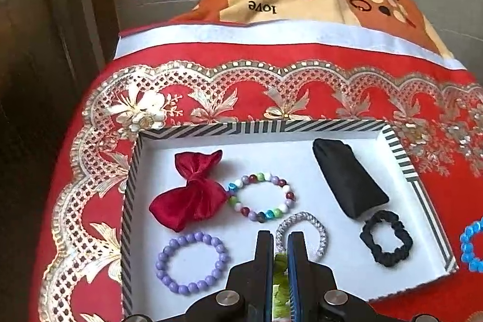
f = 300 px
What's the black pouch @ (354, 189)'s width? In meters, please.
0.045 m
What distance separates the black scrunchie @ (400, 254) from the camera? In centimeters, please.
29.6 cm
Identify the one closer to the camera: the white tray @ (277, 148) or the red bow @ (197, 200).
the red bow
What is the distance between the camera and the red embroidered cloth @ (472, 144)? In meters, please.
0.452 m
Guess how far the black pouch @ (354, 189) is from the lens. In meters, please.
0.318 m
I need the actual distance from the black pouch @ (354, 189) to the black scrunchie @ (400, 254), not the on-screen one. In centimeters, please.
9.0 cm
